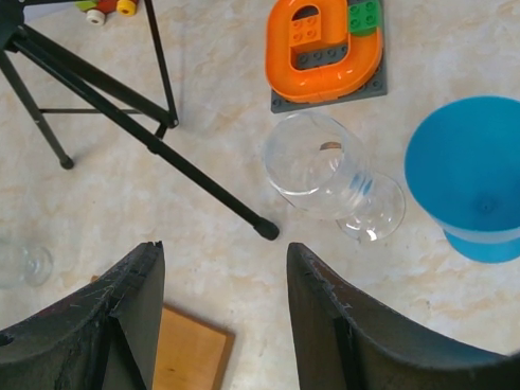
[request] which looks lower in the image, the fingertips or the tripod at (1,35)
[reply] The fingertips
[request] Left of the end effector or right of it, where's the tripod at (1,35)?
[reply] Left
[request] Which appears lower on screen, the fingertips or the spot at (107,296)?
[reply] The spot at (107,296)
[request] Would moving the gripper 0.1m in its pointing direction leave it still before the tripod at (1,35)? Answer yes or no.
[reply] Yes
